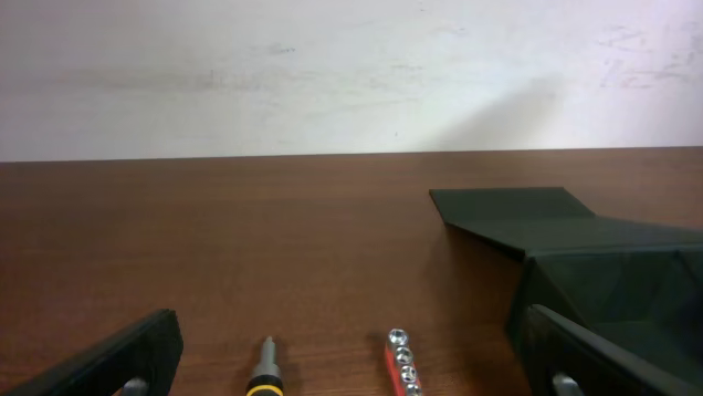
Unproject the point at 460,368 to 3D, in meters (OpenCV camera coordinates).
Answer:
(0.086, 0.135, 0.281)

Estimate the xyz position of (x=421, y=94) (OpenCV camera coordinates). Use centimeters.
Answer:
(12.0, -17.7, 61.6)

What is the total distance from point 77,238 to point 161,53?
30.4cm

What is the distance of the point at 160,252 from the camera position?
0.405m

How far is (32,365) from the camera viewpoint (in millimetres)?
279

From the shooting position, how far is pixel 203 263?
0.390 metres

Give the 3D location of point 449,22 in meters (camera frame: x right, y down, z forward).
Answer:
(0.154, -0.277, 0.564)

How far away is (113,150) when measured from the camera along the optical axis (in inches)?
24.44

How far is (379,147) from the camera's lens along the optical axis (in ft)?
2.157

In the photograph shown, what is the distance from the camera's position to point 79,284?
1.178 feet

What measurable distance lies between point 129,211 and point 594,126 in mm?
793

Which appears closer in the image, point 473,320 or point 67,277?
point 473,320

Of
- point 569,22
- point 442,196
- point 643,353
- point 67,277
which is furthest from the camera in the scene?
point 569,22

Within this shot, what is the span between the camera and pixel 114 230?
1.454 feet

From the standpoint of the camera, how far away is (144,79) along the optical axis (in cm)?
57.0

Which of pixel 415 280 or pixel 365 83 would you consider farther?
pixel 365 83

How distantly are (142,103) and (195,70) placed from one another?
10.8 cm

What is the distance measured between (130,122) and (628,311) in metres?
0.714

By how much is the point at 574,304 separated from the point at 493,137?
1.588 feet

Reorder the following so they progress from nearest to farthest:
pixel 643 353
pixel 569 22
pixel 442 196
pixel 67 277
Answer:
pixel 643 353, pixel 67 277, pixel 442 196, pixel 569 22

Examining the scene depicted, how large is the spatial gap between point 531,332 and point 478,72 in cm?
59.4

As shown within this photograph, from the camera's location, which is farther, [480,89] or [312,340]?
[480,89]

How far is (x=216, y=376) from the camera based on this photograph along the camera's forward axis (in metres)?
0.272
